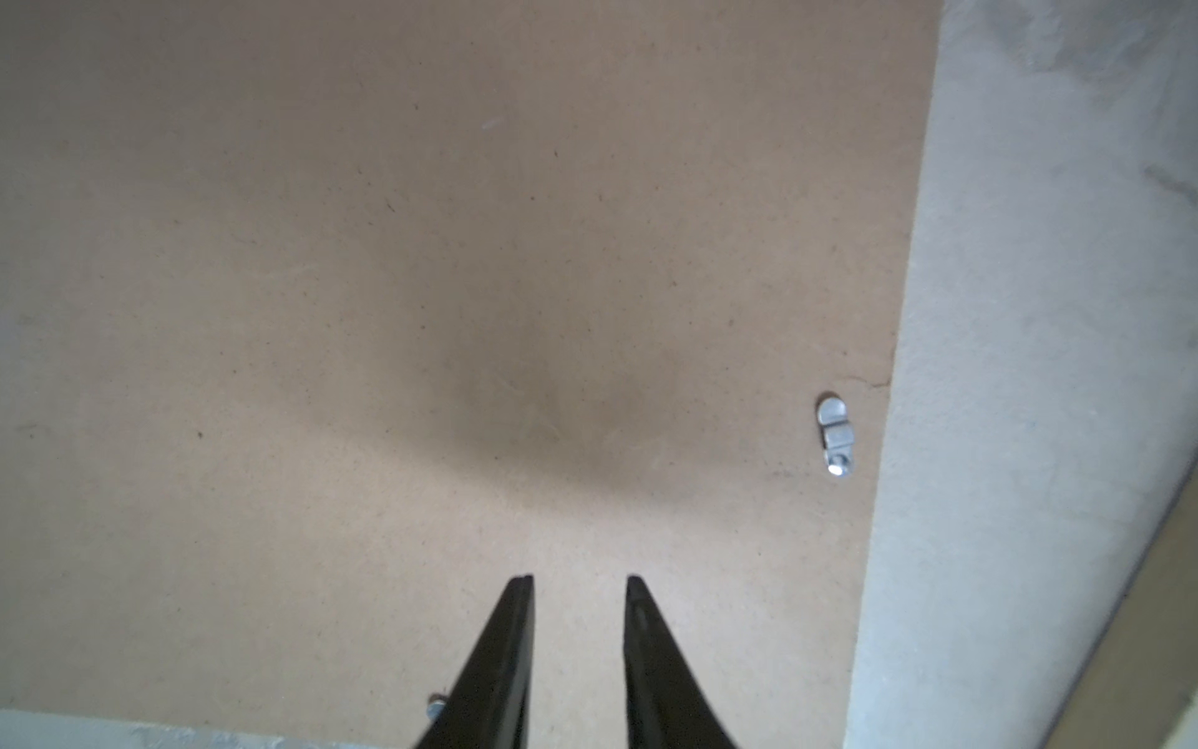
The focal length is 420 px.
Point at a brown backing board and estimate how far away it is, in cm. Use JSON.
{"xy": [451, 279], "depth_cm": 12.9}
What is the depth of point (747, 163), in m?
0.120
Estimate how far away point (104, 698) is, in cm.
15.4
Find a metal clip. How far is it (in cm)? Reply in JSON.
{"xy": [830, 412], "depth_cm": 12.6}
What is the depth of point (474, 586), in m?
0.140
